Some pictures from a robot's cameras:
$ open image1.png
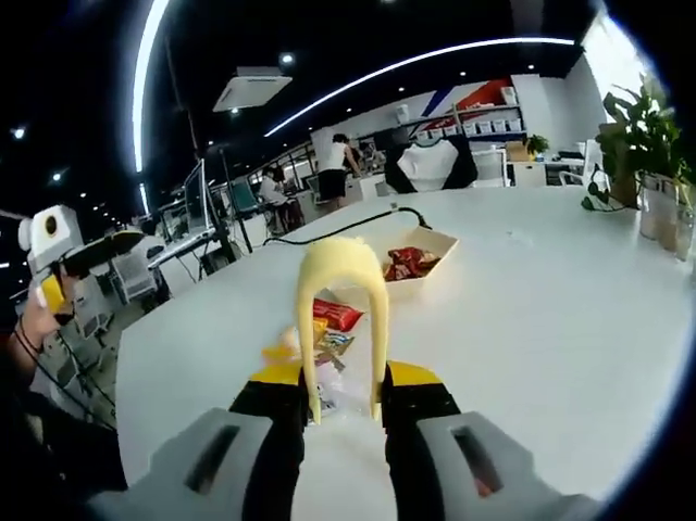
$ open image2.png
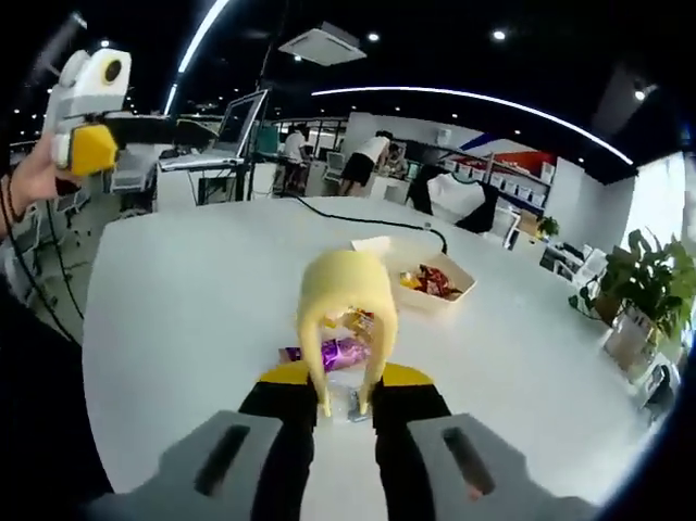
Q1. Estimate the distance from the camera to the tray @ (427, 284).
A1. 11.6 inches

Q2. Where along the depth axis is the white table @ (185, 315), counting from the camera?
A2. 7.3 inches

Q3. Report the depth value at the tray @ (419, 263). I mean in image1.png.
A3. 10.8 inches

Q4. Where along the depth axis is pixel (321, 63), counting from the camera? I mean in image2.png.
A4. 103.2 inches

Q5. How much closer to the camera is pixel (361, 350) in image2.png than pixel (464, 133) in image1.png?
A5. 131.4 inches

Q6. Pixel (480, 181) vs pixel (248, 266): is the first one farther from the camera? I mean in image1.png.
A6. yes

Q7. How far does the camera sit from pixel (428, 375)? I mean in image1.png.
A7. 3.3 inches

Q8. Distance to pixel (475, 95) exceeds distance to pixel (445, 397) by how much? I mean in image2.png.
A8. 87.2 inches

